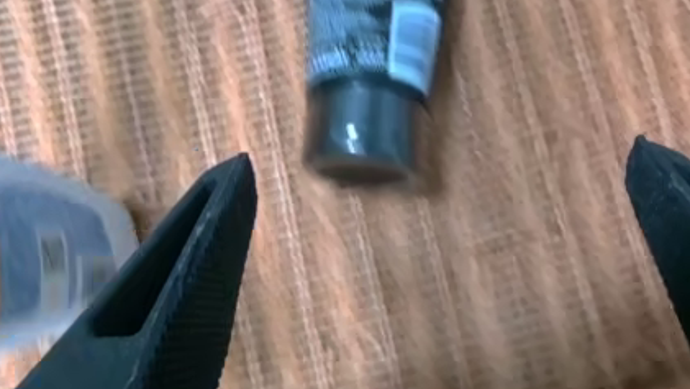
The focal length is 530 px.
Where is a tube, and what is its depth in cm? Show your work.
Position in the image: (374, 28)
Edges: (307, 44), (440, 44)
Span in pixels = 440 - 307 = 133 px
Actual span ≈ 5.2 cm
Distance from the camera = focal length · actual span / span in pixels = 530 · 5.2 / 133 = 20.7 cm
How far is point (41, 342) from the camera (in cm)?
22.1
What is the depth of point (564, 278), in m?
0.23
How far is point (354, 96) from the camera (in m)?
0.19
